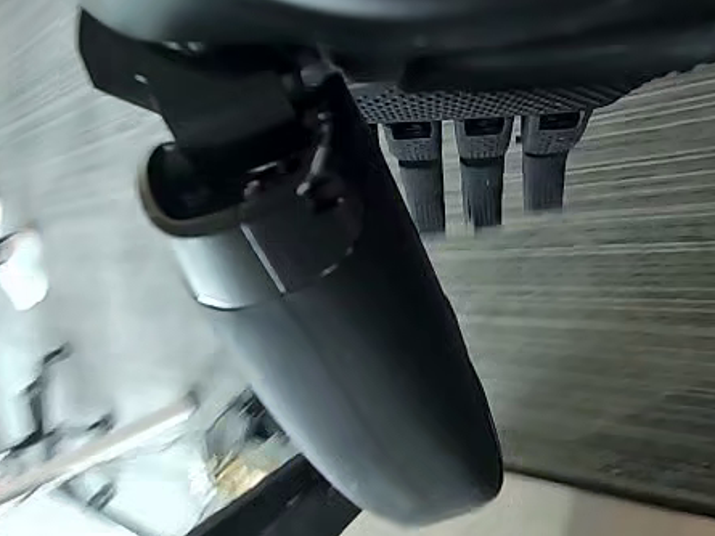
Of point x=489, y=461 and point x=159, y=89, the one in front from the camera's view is point x=159, y=89.
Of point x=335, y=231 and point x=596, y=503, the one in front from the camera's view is point x=335, y=231.
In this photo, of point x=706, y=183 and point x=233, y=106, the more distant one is point x=706, y=183.
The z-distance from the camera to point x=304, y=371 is 7.9 cm.
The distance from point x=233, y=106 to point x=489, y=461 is 8.2 cm.
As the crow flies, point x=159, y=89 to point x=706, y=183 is 64.5 cm.
